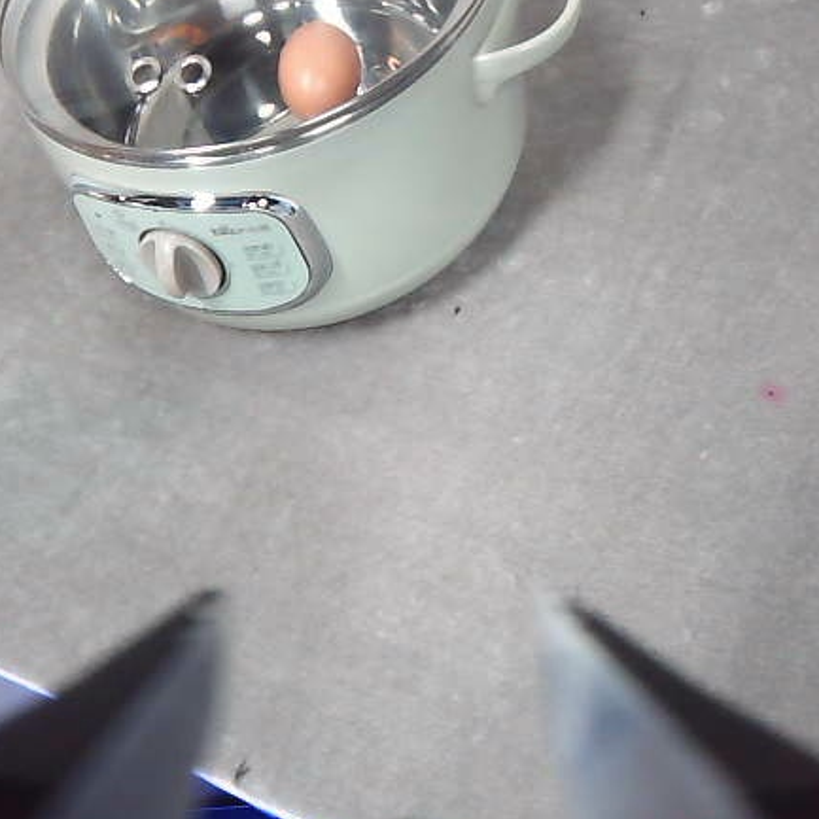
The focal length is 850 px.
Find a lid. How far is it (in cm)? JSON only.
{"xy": [144, 78], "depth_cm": 44.9}
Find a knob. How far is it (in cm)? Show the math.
Location: (186, 267)
Edges: (149, 231), (213, 295)
Apparent size = sqrt((213 - 149)^2 + (295 - 231)^2) = 91 px
Actual size: about 3.9 cm
Depth = focal length * actual size / apparent size = 850 * 3.9 / 91 = 36.4 cm
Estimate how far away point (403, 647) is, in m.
0.372
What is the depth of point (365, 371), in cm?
44.0
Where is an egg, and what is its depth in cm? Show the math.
Location: (320, 59)
Edges: (279, 80), (358, 54)
Apparent size = sqrt((358 - 279)^2 + (80 - 54)^2) = 83 px
Actual size: about 4.2 cm
Depth = focal length * actual size / apparent size = 850 * 4.2 / 83 = 43.0 cm
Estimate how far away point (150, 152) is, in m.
0.350
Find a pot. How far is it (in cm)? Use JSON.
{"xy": [258, 218], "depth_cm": 35.6}
